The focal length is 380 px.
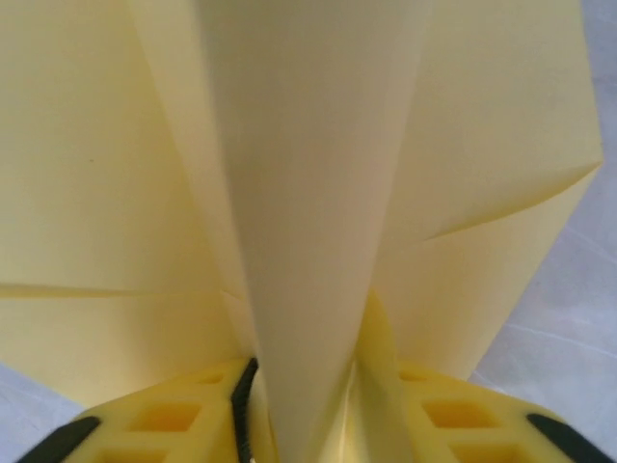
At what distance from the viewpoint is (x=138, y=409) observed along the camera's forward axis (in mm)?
67

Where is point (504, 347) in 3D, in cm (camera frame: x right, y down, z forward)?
(4.8, 2.7, 9.0)

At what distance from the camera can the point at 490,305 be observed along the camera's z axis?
0.278 ft

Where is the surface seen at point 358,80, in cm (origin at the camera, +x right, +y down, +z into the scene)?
(1.0, -2.8, 6.9)

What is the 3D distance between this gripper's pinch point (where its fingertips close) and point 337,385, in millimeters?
7

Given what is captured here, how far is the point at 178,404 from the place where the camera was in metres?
0.069

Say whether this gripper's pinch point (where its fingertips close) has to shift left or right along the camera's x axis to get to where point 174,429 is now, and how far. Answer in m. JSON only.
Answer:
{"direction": "left", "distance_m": 0.025}

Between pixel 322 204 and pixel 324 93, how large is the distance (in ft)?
0.070

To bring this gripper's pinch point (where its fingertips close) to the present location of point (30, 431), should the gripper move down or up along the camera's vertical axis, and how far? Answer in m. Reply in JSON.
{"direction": "down", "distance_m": 0.018}

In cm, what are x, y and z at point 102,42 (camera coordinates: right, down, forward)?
(-3.6, -3.4, 6.8)

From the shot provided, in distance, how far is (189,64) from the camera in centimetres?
6.8

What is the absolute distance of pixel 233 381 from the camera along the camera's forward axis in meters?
0.075

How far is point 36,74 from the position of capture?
6.9 cm

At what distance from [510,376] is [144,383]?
0.090 meters

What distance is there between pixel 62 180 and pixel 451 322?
3.50 inches

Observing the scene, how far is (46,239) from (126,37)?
0.045 metres

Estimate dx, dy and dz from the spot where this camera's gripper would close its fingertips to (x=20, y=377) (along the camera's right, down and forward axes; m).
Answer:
(-0.072, 0.001, 0.001)

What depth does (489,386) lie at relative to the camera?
3.69 inches

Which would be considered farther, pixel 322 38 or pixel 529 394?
pixel 529 394

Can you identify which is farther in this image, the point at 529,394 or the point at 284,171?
the point at 529,394

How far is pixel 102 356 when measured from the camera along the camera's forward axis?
0.090m

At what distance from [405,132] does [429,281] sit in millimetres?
32

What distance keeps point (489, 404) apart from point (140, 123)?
0.082 meters

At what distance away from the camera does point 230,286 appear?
8.4 cm
